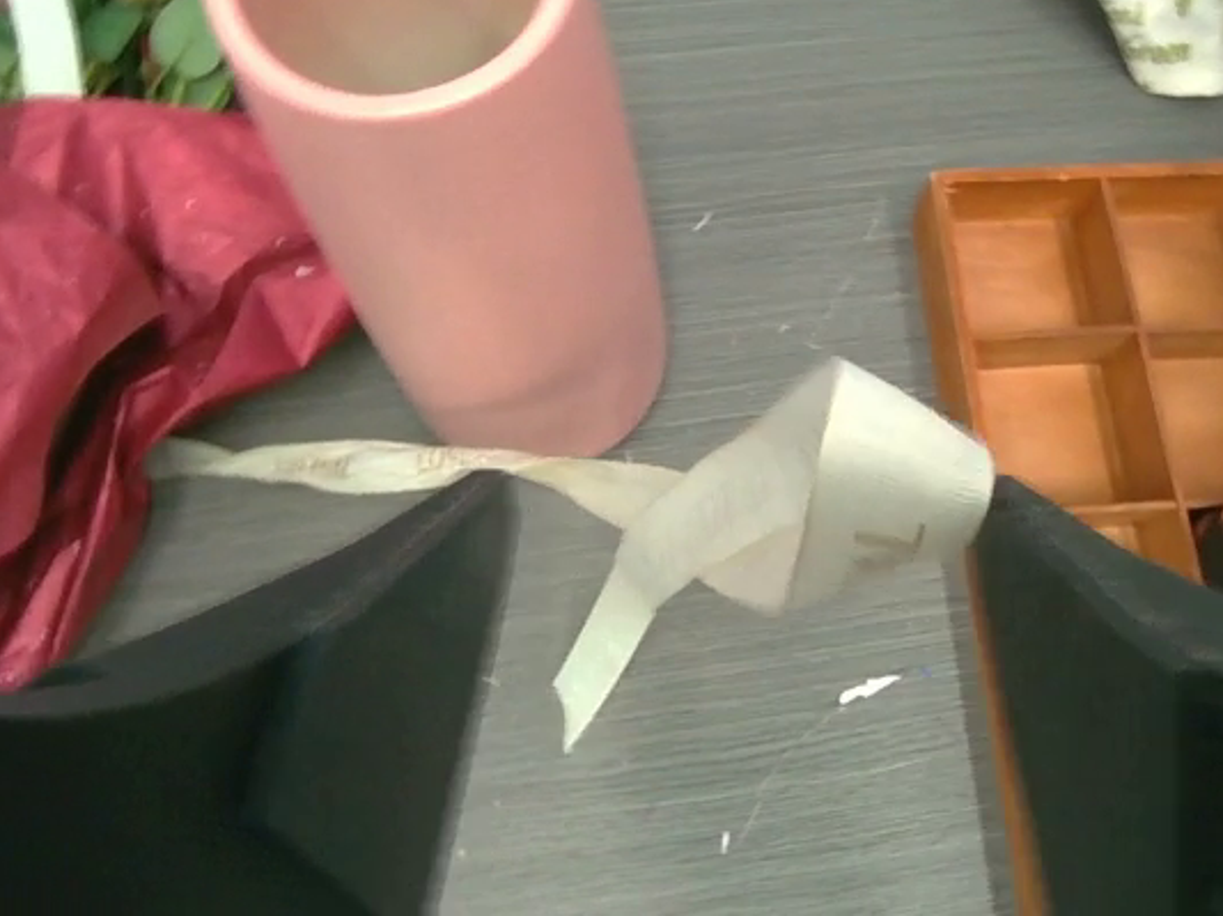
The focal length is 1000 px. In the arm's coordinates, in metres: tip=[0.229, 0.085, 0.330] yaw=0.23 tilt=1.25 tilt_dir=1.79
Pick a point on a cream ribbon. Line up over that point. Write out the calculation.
Cream ribbon: at (836, 497)
Going straight down, the gripper lands at: (731, 519)
Offset right in the picture ≈ 0.015 m
Offset up in the picture ≈ -0.001 m
Picture right, in the arm's axes = (cos(yaw), sin(yaw)) = (cos(0.23), sin(0.23)) = (0.974, 0.228)
Picture up, in the arm's axes = (-sin(yaw), cos(yaw)) = (-0.228, 0.974)
Move = offset right × picture right + offset up × picture up = 0.015 × (0.974, 0.228) + (-0.001) × (-0.228, 0.974) = (0.015, 0.002) m
Goal = tip + move = (0.229, 0.085) + (0.015, 0.002) = (0.244, 0.087) m
Length of the move = √(0.015² + 0.002²) = 0.015 m
Already lined up (within 0.02 m)? 0.015 < 0.02, so yes
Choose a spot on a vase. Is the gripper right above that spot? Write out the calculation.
Vase: at (404, 14)
Going straight down, the gripper lands at: (731, 519)
Offset right in the picture ≈ -0.096 m
Offset up in the picture ≈ 0.167 m
Picture right, in the arm's axes = (cos(yaw), sin(yaw)) = (cos(0.23), sin(0.23)) = (0.974, 0.228)
Picture up, in the arm's axes = (-sin(yaw), cos(yaw)) = (-0.228, 0.974)
Move = offset right × picture right + offset up × picture up = -0.096 × (0.974, 0.228) + 0.167 × (-0.228, 0.974) = (-0.132, 0.141) m
Goal = tip + move = (0.229, 0.085) + (-0.132, 0.141) = (0.097, 0.226) m
Length of the move = √((-0.132)² + 0.141²) = 0.193 m
Lined up (within 0.02 m)? 0.193 ≥ 0.02, so no
